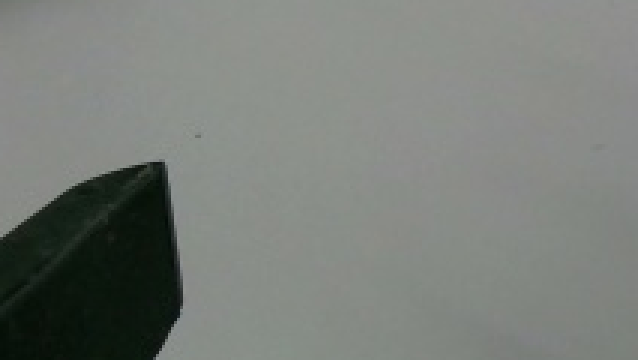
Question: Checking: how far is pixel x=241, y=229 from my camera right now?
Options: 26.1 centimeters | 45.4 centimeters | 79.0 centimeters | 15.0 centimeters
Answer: 26.1 centimeters

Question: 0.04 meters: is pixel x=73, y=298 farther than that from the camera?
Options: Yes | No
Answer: Yes

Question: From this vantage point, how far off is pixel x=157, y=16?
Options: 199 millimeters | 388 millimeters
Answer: 388 millimeters

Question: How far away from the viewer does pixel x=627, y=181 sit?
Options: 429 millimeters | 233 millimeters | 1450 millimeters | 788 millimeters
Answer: 233 millimeters

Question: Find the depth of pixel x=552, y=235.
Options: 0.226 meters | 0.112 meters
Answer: 0.226 meters

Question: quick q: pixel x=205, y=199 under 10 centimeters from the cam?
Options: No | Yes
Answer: No

